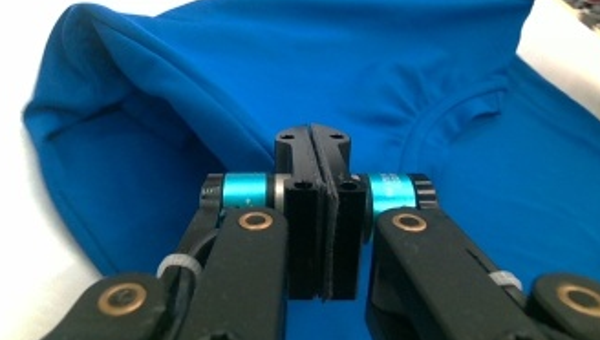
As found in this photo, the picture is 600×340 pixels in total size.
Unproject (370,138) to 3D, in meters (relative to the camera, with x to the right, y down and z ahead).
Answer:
(0.036, -0.017, 0.206)

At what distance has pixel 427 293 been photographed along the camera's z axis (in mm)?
60

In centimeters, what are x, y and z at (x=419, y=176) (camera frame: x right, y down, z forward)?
(2.8, 0.1, 9.5)

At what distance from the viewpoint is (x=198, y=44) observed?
0.614ft

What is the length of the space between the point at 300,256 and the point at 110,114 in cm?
11.0

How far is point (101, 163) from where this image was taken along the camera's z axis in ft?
0.46

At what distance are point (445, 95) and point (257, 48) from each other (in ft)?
0.41

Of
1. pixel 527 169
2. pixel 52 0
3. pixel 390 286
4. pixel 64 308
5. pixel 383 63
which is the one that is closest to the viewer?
pixel 390 286

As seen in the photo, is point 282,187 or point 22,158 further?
point 22,158

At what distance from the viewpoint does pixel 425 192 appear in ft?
0.30

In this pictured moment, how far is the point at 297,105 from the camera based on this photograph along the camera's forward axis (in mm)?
198

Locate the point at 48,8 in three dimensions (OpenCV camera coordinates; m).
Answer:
(-0.117, -0.075, 0.174)

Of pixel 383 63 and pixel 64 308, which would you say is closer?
pixel 64 308

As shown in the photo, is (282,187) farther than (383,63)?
No

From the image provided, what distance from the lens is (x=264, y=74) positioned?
200 millimetres

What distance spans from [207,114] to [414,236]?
86 millimetres

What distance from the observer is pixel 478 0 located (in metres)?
0.30

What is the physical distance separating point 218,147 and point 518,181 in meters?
0.20

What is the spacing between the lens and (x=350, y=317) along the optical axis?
0.483 feet

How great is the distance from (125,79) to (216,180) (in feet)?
0.28

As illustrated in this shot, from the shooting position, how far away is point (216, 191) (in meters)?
0.09

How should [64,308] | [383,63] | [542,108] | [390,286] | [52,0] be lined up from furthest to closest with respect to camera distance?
[542,108]
[383,63]
[52,0]
[64,308]
[390,286]

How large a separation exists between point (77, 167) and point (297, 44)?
13.3 centimetres
